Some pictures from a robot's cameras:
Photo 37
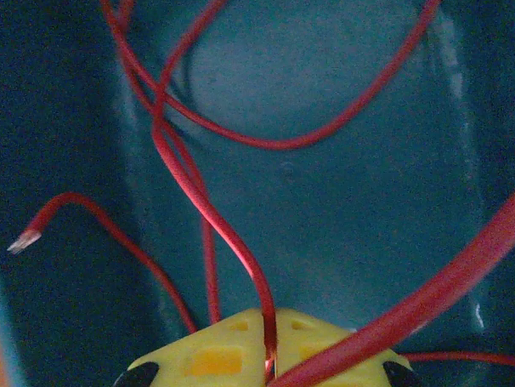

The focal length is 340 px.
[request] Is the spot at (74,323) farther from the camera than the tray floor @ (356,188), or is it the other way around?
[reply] the tray floor @ (356,188)
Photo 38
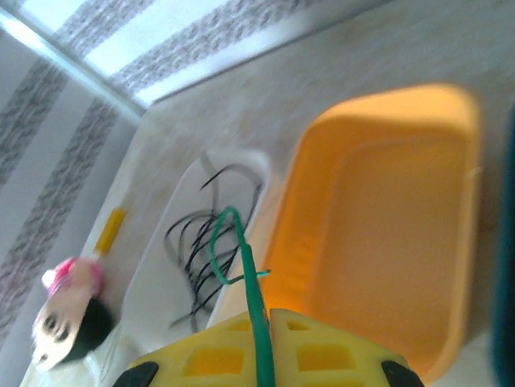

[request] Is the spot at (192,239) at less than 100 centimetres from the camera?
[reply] yes
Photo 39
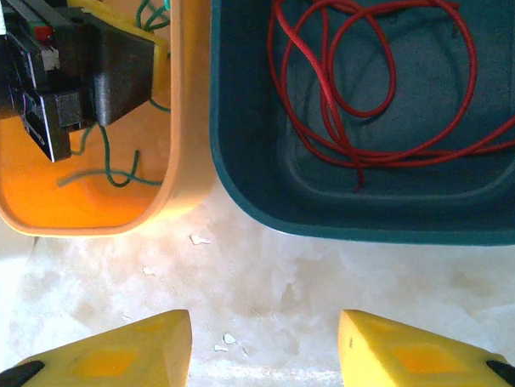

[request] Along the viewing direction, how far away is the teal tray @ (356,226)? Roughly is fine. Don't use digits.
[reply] fourteen centimetres
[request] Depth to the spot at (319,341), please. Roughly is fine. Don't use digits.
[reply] twenty centimetres
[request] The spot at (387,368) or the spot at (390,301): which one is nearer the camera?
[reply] the spot at (387,368)
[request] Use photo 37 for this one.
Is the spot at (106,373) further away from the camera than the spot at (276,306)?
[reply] no
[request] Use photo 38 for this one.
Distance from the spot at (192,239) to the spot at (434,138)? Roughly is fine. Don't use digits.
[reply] thirty-two centimetres
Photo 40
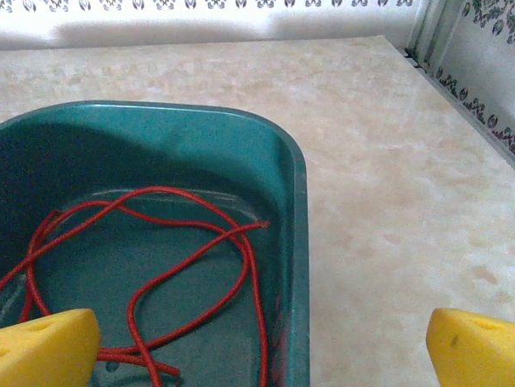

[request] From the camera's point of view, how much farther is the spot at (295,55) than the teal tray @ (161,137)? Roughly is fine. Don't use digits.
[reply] twenty centimetres
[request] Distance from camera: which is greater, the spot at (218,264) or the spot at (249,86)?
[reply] the spot at (249,86)
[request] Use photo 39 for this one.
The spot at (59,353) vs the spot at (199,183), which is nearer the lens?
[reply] the spot at (59,353)
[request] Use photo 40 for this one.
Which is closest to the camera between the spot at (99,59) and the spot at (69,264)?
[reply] the spot at (69,264)
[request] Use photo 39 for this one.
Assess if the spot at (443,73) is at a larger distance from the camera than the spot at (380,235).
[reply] yes
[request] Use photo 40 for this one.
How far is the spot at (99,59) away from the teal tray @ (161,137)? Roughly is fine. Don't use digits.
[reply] twenty-five centimetres
